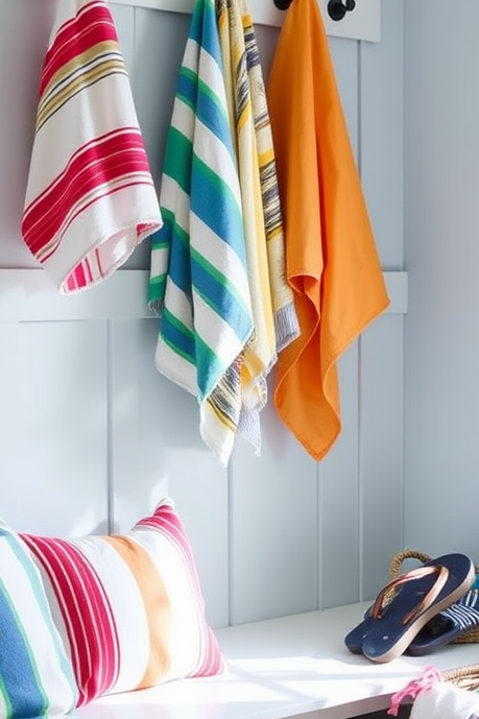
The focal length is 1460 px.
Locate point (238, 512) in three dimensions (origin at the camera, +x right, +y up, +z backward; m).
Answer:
(0.00, -0.34, -3.21)

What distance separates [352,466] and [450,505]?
248mm

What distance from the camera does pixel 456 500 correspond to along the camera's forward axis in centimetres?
340

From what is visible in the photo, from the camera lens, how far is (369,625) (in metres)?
2.99

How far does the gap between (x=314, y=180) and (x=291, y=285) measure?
230 millimetres

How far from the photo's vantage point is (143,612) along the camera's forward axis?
2.66 metres

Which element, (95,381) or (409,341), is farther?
(409,341)

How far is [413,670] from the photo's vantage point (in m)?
2.85

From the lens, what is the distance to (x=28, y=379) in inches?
112

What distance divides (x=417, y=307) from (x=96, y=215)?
1053mm

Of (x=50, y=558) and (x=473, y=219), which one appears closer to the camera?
(x=50, y=558)

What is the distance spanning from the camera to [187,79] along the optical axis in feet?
9.81

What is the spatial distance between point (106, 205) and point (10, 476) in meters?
0.56

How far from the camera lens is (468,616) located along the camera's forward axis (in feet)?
9.83

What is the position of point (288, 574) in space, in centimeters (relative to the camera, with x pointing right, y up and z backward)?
(11, -49, -332)

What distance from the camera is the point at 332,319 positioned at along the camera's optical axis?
3146 mm

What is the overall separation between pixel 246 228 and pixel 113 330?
35 cm

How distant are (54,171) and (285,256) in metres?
0.59

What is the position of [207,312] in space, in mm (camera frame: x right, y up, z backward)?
(-64, 93, -2898)

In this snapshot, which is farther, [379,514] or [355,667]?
[379,514]

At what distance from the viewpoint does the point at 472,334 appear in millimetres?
3338
